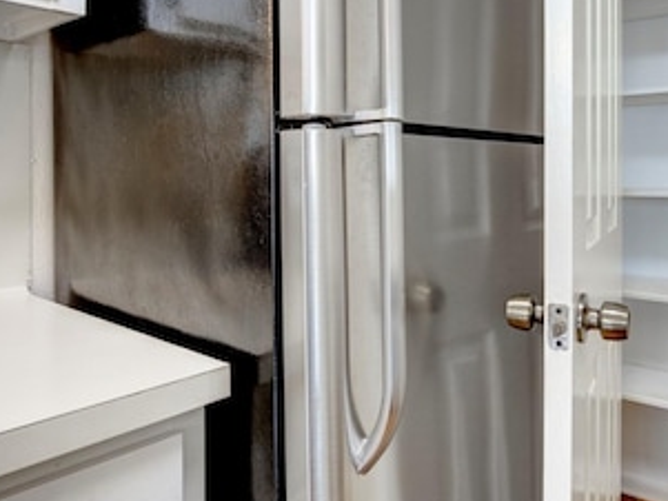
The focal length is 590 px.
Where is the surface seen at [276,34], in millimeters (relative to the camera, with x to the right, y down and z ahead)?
(-68, -272, 732)

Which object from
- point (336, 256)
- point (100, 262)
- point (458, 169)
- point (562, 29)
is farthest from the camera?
point (100, 262)

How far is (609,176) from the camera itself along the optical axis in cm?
101

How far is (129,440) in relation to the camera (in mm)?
769

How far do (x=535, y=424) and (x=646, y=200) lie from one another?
1.17 meters

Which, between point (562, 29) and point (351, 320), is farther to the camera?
point (351, 320)

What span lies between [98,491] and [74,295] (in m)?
0.57

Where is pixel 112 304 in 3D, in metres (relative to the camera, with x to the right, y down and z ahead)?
(-0.36, 0.08, 1.11)

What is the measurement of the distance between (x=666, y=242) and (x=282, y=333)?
169cm

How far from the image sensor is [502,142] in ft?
3.30

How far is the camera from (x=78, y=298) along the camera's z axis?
1223mm

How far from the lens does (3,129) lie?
1.23m

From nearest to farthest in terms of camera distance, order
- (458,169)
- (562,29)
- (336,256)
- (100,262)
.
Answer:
1. (562,29)
2. (336,256)
3. (458,169)
4. (100,262)

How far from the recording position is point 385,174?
0.75 metres

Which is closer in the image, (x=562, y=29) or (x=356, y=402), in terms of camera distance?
(x=562, y=29)

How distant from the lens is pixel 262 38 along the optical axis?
0.75m

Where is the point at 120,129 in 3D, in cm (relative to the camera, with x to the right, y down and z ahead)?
(-34, -21, 104)

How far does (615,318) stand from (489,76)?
0.47m

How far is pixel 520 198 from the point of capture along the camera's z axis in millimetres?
1075

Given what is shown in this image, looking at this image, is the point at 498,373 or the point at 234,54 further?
the point at 498,373

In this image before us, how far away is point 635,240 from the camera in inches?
78.6

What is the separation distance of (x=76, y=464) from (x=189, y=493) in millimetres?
176

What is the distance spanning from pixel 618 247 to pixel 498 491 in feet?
1.73
